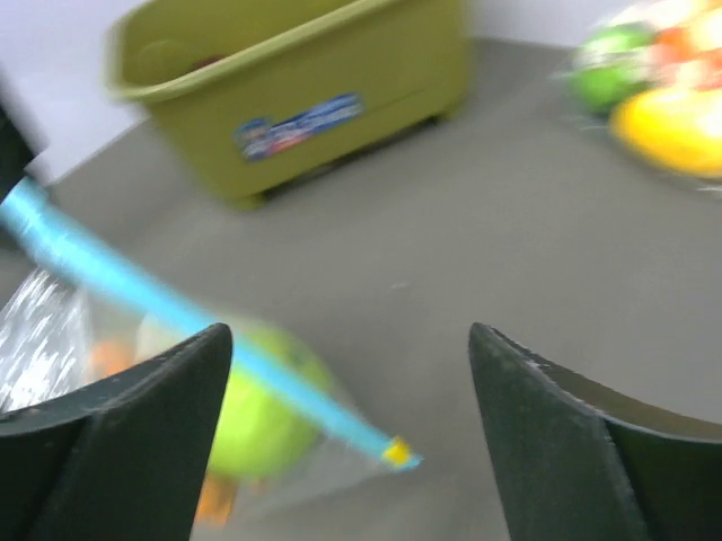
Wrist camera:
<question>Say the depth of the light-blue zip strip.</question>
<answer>16.8 cm.</answer>
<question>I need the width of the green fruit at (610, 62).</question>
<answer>6.8 cm.</answer>
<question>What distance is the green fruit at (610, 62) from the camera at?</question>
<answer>39.6 cm.</answer>
